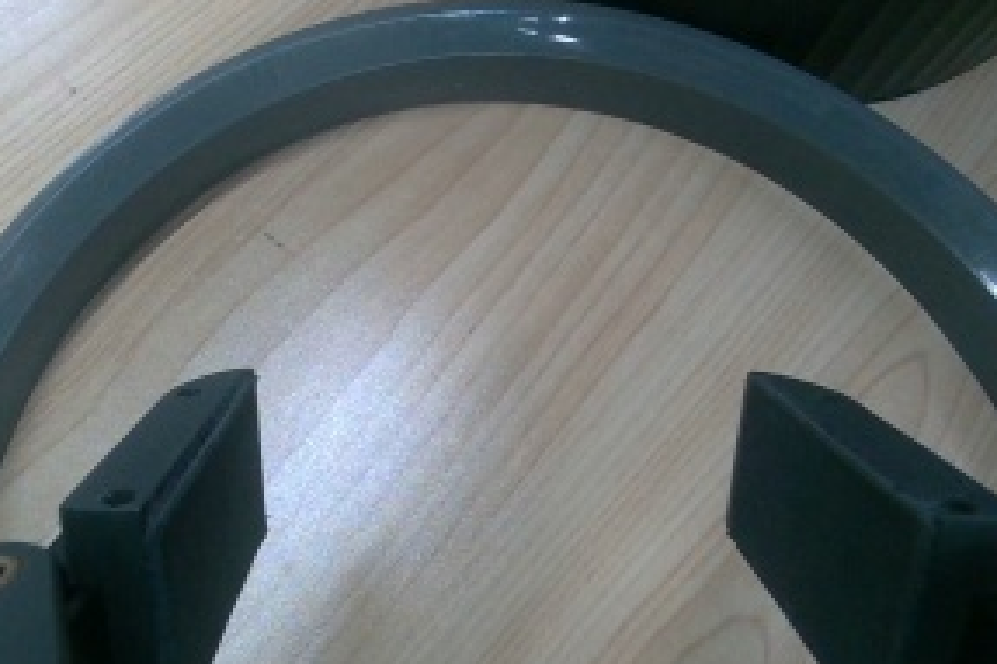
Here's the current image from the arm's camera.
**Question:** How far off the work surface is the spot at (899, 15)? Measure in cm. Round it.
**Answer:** 3

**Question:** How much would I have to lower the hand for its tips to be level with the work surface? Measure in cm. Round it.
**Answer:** 5

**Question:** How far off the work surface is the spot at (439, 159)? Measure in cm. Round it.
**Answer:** 0

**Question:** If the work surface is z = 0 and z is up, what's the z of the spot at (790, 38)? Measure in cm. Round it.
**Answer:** 2

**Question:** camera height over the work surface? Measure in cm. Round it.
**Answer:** 16

